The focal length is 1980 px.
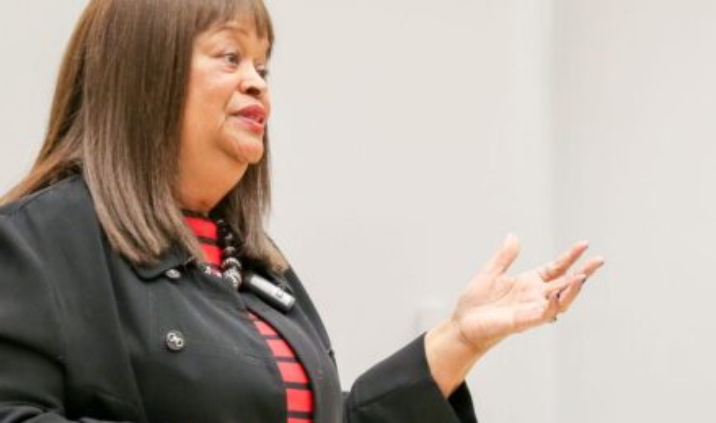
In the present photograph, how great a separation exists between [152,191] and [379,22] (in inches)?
153

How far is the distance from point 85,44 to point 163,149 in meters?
0.14

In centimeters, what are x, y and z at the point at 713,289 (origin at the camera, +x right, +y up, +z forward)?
(104, -23, 582)

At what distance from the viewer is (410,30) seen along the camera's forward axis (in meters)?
5.84

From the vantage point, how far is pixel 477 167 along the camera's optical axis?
579 centimetres

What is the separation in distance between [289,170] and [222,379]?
390 cm

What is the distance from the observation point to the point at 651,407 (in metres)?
5.84

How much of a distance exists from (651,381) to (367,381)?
12.0 feet

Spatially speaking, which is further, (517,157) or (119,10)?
(517,157)

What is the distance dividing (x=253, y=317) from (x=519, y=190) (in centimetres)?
372

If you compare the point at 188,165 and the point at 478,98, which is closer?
the point at 188,165

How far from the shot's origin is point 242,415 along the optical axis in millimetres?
1968

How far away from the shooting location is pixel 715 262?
5823mm

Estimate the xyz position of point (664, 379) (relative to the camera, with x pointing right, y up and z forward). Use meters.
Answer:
(0.90, -0.49, 5.83)

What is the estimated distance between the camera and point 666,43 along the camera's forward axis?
19.4 feet

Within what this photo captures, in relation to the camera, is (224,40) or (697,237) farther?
(697,237)

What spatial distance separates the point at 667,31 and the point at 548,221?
66cm

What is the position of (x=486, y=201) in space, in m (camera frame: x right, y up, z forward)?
(0.37, 0.03, 5.76)

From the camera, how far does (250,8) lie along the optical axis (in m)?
2.11

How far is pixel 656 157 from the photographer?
19.3ft

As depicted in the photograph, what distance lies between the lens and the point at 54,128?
6.89ft

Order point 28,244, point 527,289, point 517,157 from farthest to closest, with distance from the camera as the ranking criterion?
point 517,157 > point 527,289 > point 28,244

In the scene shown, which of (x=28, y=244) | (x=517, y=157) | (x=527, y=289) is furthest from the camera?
(x=517, y=157)
